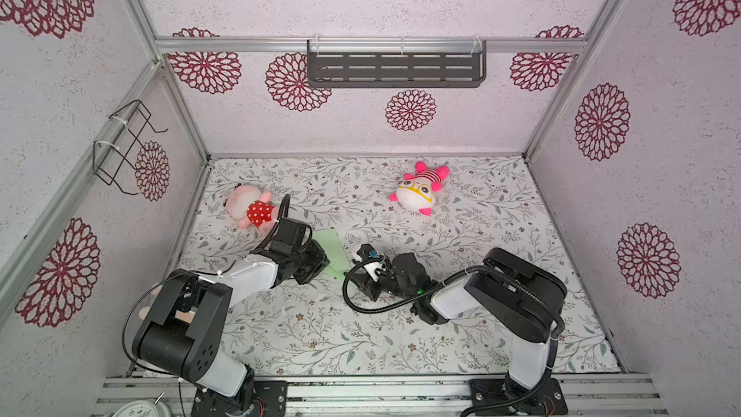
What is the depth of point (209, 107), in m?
1.126
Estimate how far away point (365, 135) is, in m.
1.234
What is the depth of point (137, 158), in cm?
91.0
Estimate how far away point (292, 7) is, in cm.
88.8
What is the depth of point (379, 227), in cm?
104.7
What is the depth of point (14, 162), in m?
0.568
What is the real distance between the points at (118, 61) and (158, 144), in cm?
24.6
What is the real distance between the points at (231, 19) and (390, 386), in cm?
99.2
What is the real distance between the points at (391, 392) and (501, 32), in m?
0.964
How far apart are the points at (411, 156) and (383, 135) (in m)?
0.127
